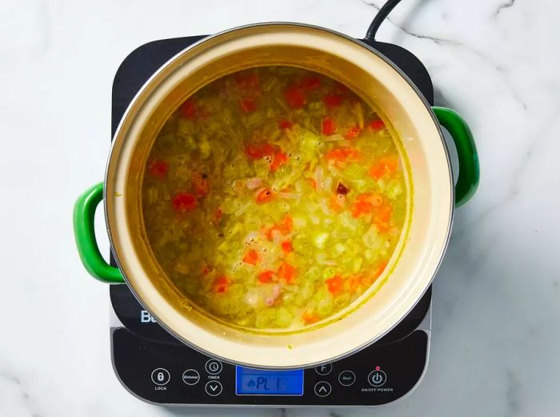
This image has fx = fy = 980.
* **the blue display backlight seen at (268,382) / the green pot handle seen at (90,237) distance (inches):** 8.3
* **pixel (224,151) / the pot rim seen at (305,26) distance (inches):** 5.3
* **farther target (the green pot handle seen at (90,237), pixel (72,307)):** pixel (72,307)
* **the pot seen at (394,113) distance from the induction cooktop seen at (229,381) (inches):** 11.1
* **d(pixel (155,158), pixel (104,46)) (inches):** 6.4
